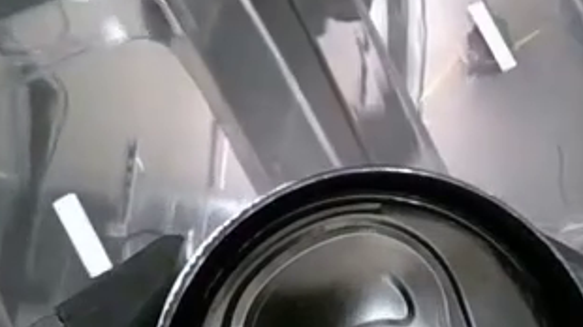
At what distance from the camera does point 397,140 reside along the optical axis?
31.5 centimetres

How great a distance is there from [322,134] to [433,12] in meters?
0.095

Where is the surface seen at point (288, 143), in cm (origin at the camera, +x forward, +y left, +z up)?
(30.5, 0.2, 1.0)

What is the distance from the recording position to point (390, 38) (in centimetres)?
32.6

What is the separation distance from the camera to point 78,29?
0.298m

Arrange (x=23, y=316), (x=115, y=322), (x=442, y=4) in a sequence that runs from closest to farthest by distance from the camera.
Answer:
(x=115, y=322) < (x=23, y=316) < (x=442, y=4)

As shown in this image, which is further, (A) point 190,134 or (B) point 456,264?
(A) point 190,134

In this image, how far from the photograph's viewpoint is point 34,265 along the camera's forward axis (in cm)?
27.3

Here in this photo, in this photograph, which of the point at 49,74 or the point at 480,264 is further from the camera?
the point at 49,74

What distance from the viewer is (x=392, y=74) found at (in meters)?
0.322

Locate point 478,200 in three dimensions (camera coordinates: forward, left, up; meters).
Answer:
(0.086, -0.026, -0.005)

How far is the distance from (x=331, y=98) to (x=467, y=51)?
0.081 meters

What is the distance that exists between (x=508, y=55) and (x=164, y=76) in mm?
185

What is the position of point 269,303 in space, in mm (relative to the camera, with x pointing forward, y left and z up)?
(81, 3, -19)

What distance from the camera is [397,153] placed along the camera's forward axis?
31.3 centimetres

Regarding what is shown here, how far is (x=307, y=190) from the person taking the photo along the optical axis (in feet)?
0.275

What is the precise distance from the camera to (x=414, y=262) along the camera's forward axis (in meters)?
0.082

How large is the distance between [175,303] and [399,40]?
272mm

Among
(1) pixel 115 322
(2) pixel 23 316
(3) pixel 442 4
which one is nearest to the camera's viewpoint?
(1) pixel 115 322

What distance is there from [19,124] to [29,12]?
2.16 inches

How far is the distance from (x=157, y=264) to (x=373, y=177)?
35 millimetres

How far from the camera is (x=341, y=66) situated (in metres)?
0.318

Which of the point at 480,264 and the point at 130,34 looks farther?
the point at 130,34
